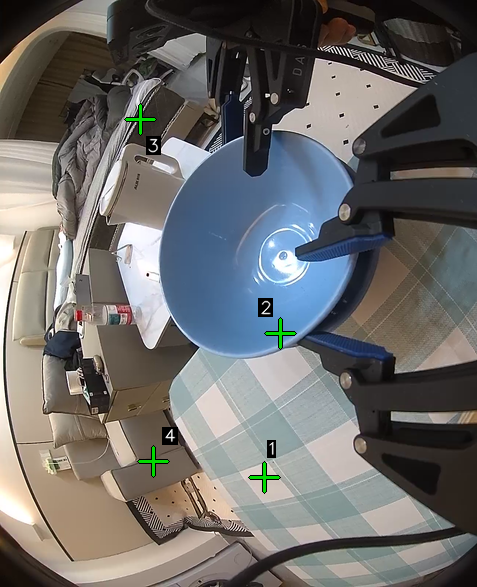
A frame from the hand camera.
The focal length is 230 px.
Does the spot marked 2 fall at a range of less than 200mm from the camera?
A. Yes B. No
A
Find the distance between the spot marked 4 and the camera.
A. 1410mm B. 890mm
B
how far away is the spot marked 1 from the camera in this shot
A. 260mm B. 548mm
A
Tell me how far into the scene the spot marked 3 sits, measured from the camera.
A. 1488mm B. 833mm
B
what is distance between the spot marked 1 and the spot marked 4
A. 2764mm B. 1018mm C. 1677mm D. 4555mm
B
